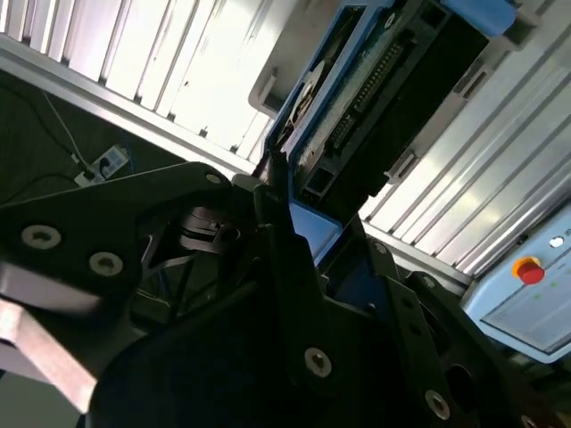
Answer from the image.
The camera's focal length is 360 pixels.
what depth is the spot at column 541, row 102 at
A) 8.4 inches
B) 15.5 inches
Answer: B
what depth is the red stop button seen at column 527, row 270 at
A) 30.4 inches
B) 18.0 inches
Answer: B
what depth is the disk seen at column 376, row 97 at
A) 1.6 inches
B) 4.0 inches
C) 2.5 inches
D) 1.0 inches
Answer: B
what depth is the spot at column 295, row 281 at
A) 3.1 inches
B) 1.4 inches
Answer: A
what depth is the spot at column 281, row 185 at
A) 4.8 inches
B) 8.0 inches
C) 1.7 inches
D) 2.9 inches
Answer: A
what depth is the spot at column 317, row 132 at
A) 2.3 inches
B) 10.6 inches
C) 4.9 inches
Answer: C
